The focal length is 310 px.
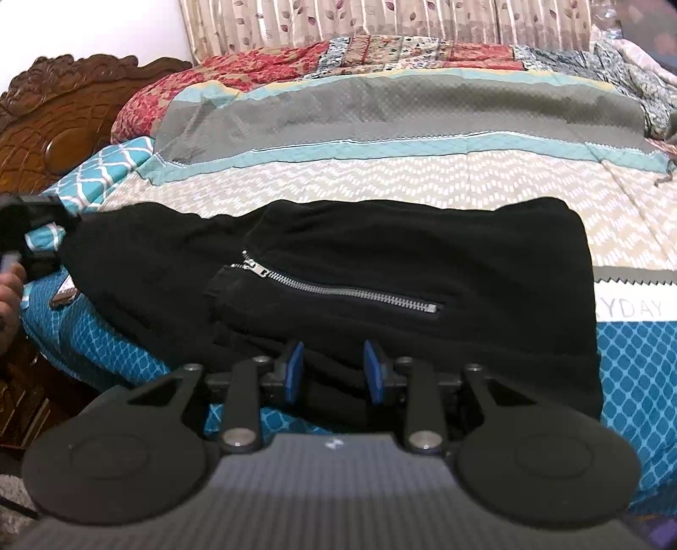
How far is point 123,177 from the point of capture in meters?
0.648

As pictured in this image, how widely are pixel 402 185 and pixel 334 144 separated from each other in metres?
0.232

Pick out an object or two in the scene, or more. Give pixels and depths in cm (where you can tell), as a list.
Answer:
- carved wooden headboard (63, 114)
- patterned quilt (381, 178): 46.9 cm
- silver zipper (338, 292)

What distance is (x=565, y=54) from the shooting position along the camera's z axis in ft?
2.386

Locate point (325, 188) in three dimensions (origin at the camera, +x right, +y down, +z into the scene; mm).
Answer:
(-19, -133, 476)

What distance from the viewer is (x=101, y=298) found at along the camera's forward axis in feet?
0.595

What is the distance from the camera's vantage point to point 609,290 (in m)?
0.209

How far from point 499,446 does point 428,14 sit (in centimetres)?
133.5

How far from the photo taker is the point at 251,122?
68.3 centimetres

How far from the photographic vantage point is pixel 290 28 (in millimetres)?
1008

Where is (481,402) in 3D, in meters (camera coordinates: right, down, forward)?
(0.036, 0.031, 0.069)

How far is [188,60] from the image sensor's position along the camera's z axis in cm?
117.2

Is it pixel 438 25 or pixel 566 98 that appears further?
pixel 438 25

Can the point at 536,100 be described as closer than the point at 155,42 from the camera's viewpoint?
Yes

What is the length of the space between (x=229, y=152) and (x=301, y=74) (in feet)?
1.344

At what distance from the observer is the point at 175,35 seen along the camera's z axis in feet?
3.520

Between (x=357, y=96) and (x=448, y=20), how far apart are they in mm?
754

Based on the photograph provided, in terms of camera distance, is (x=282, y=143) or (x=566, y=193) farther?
(x=282, y=143)
